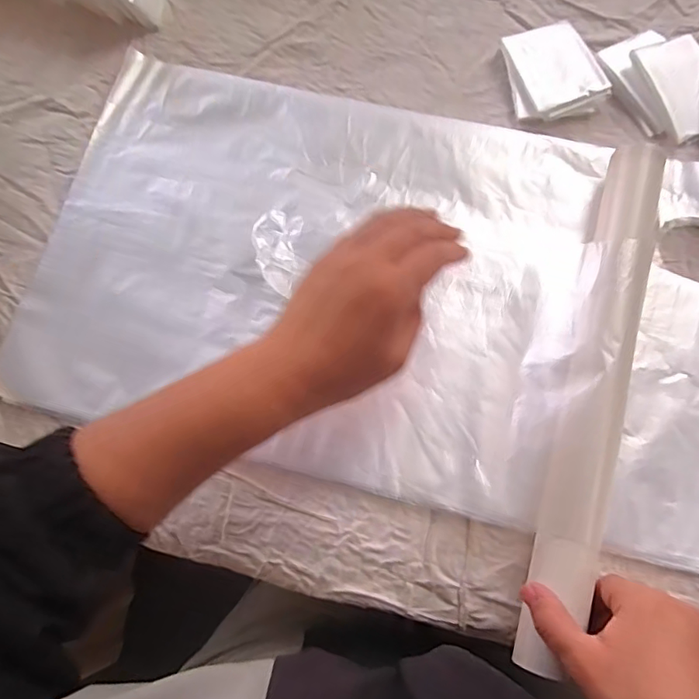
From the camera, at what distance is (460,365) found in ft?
1.235

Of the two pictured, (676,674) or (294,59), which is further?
(294,59)

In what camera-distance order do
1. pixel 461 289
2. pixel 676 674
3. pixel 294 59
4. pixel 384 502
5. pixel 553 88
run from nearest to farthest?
pixel 676 674
pixel 384 502
pixel 461 289
pixel 553 88
pixel 294 59

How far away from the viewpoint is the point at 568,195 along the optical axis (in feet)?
1.354

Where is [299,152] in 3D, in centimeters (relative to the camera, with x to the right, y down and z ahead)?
(-3.8, -15.6, 44.5)

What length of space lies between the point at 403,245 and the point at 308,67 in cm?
27.1

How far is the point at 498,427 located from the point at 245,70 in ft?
1.202

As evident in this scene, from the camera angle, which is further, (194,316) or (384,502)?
(194,316)

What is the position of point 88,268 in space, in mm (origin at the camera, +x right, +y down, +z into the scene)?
(-192, -59, 424)

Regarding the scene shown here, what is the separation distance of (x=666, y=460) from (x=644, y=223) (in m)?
0.168

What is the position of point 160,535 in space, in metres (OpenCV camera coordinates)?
(-0.127, 0.129, 0.372)

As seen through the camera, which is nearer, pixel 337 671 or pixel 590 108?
pixel 337 671

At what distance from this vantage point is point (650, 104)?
42.8cm

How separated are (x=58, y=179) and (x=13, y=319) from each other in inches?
4.64

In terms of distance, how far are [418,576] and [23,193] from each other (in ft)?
1.369

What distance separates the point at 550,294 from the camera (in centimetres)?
36.8

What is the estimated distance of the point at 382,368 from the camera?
290mm

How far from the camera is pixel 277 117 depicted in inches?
17.95

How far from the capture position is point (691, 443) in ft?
1.136

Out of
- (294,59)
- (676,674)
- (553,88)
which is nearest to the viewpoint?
(676,674)

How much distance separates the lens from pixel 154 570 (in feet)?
3.129

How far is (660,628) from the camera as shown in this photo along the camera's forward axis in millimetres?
255

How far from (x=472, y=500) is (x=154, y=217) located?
32.1cm
